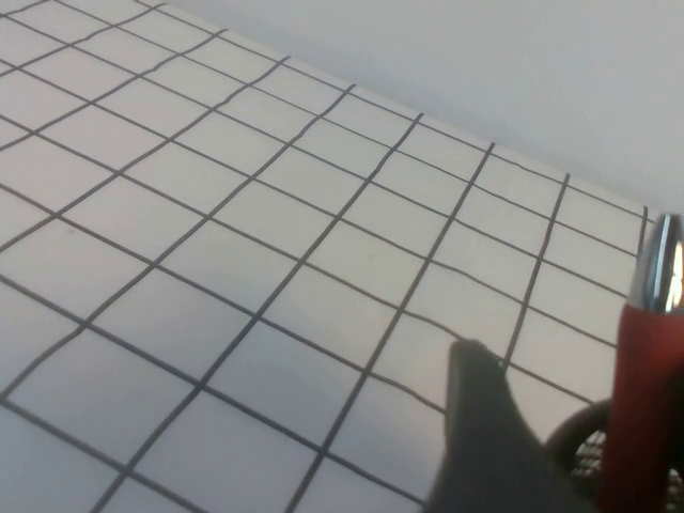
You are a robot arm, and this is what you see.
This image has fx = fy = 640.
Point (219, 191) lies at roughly 12in from the camera.
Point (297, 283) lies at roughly 10in from the camera.
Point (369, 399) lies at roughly 9in from the camera.
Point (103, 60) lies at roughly 14in from the camera.
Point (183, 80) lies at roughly 14in from the camera.
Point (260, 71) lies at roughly 15in from the camera.
